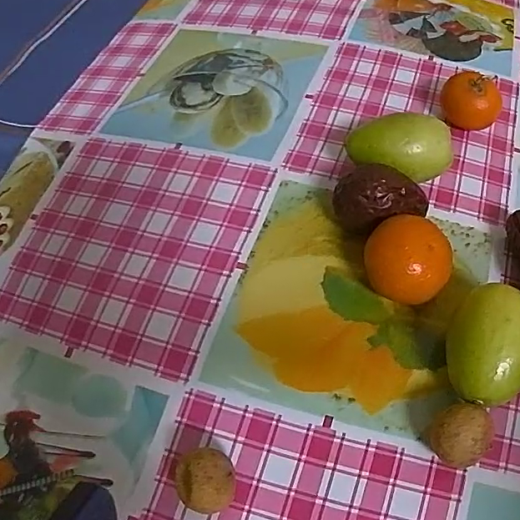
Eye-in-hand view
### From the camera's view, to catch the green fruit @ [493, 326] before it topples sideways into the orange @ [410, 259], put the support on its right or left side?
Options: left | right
left

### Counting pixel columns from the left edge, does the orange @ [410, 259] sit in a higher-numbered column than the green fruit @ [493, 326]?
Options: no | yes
no

